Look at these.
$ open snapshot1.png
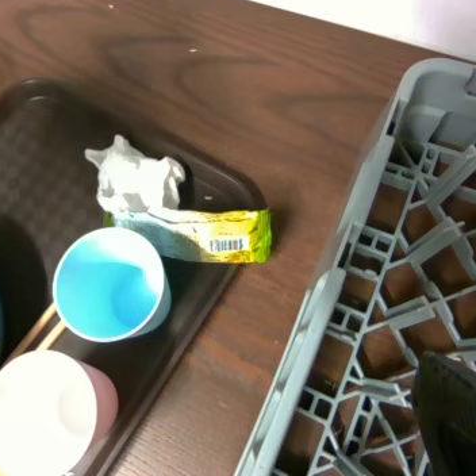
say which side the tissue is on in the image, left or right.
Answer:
left
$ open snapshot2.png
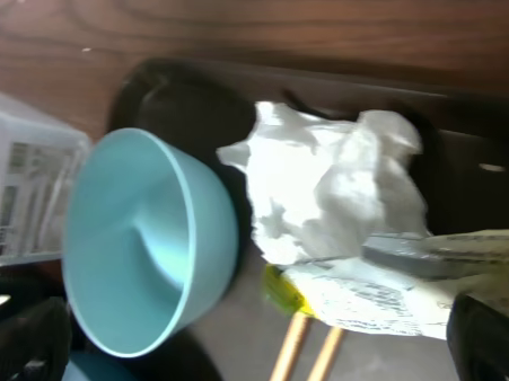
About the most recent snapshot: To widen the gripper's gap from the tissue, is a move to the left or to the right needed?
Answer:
left
